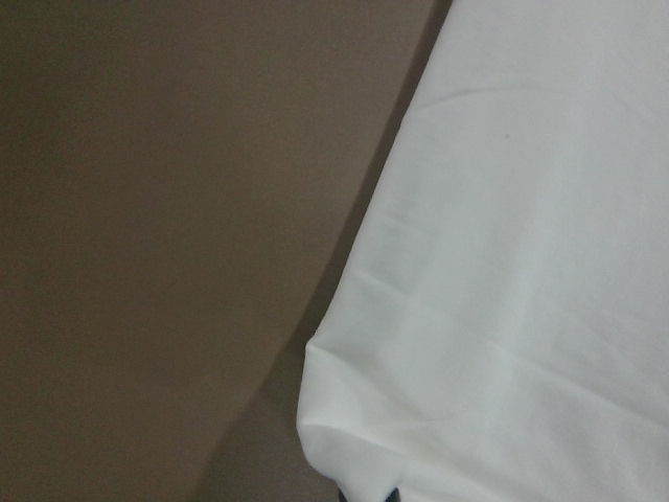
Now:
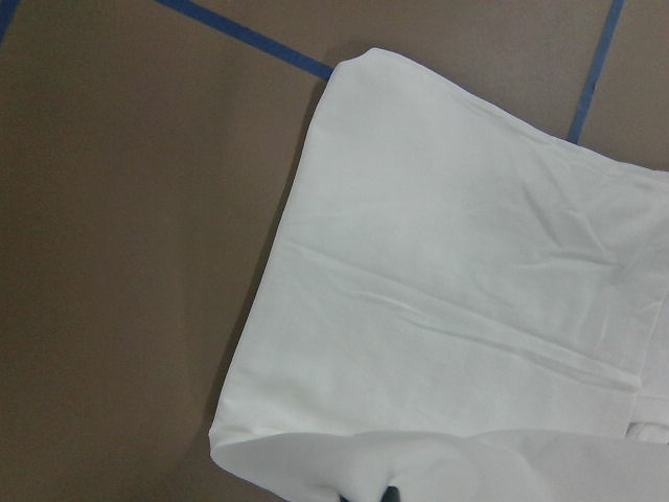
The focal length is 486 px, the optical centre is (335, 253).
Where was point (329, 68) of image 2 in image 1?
out of view
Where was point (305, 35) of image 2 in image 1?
out of view
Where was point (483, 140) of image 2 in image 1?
out of view
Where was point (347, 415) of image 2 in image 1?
[488, 336]
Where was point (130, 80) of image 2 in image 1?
out of view
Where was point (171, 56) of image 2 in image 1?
out of view
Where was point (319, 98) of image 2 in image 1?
out of view
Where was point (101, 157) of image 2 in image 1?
out of view
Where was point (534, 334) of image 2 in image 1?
out of view
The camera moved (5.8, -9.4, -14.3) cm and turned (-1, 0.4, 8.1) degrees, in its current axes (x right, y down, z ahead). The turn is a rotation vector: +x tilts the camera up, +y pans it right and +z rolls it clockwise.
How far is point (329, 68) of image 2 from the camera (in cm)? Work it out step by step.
Same point in image 1: out of view, so can't triangulate
Estimated depth ≈ 34.5 cm
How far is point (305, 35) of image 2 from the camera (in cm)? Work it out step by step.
Same point in image 1: out of view, so can't triangulate
Estimated depth ≈ 34.2 cm
